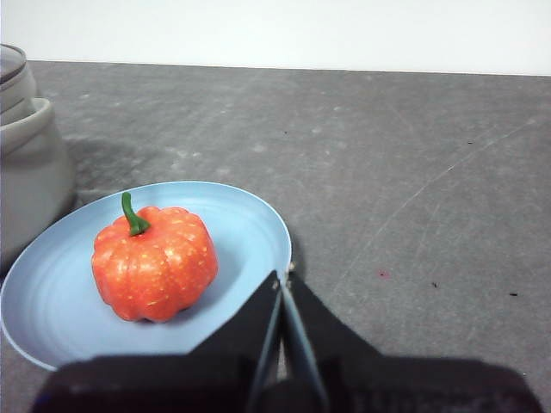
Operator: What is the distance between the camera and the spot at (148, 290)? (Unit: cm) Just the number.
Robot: 23.3
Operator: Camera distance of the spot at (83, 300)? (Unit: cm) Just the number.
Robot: 28.0
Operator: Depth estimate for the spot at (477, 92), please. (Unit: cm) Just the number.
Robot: 59.5
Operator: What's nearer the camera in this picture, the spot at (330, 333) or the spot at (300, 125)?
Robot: spot at (330, 333)
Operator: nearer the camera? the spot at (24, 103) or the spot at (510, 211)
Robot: spot at (24, 103)
